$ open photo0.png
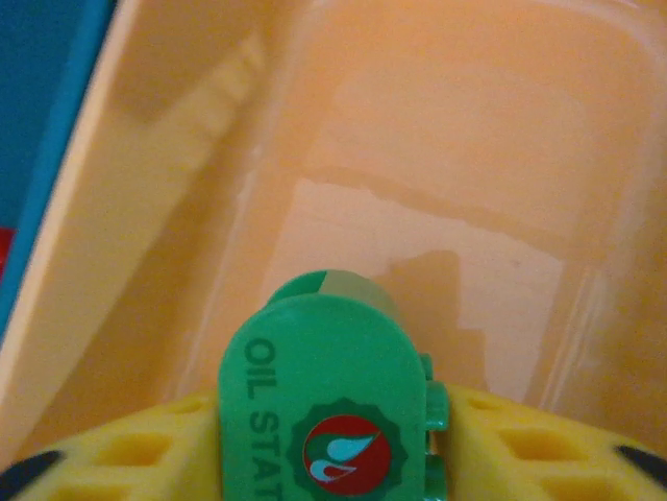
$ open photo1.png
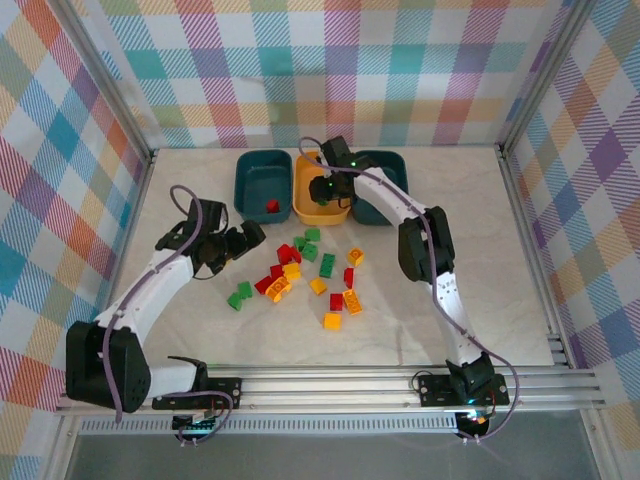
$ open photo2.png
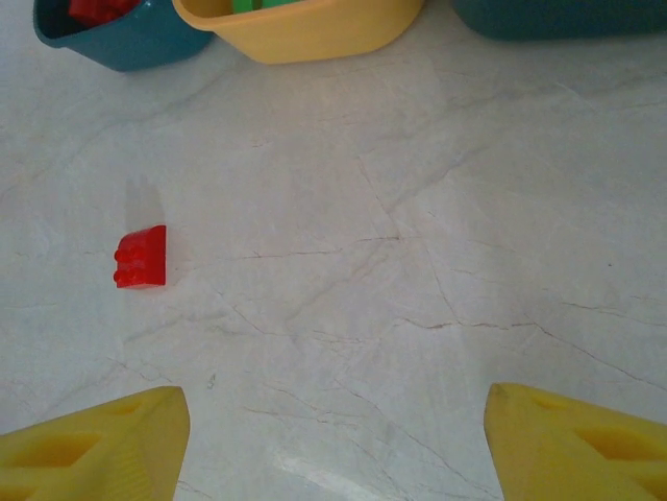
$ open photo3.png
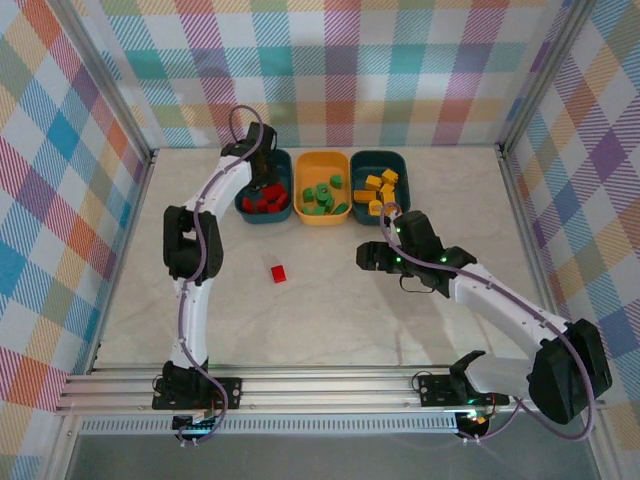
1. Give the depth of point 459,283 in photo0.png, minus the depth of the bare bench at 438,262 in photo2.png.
-81 mm.
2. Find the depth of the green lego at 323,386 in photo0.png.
74 mm.
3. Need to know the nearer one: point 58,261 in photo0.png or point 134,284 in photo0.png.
Point 58,261 in photo0.png.
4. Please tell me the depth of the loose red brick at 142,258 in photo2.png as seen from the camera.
299 mm.
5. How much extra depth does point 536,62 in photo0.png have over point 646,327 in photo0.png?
24 mm.
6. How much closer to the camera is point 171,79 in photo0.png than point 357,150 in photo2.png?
138 mm.
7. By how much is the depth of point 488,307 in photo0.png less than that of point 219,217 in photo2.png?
160 mm.
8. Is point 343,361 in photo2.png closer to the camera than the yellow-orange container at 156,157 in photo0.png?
No.
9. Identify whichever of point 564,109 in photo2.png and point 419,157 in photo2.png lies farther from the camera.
Point 419,157 in photo2.png.
